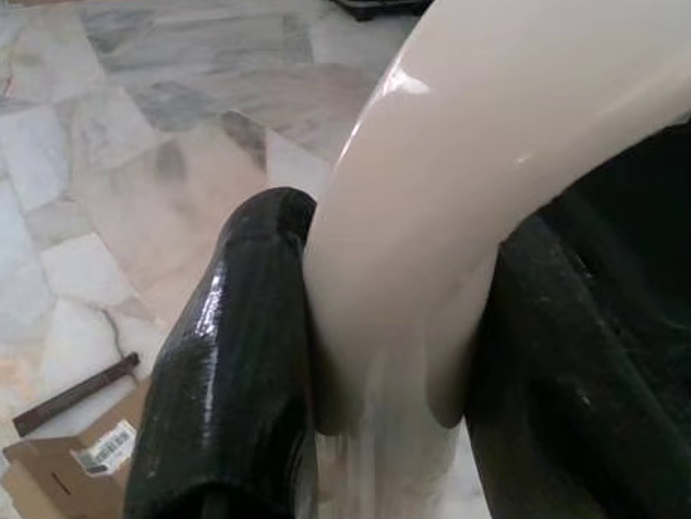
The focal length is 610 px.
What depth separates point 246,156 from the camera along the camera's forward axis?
4.091 ft

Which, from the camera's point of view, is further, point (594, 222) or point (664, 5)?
point (594, 222)

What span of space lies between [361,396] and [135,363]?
89.8cm

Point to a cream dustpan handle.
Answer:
(483, 173)

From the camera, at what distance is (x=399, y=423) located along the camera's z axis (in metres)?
0.080

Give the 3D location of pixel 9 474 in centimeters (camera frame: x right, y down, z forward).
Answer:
(-38.7, 24.7, 68.7)

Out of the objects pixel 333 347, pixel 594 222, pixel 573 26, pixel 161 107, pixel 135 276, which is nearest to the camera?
pixel 333 347

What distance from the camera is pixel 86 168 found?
120.0 centimetres

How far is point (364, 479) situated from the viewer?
0.294 ft

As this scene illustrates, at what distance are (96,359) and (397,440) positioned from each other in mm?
920

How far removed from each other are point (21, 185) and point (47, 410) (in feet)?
1.749

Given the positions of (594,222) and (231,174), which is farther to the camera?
(231,174)

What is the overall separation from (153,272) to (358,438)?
99.9 cm

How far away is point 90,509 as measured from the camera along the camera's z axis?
72.0 centimetres

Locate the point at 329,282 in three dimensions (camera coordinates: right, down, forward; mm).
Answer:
(-2, 3, 70)

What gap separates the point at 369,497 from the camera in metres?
0.093

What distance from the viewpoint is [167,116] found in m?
1.329

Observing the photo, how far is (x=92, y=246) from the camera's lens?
1.057 metres
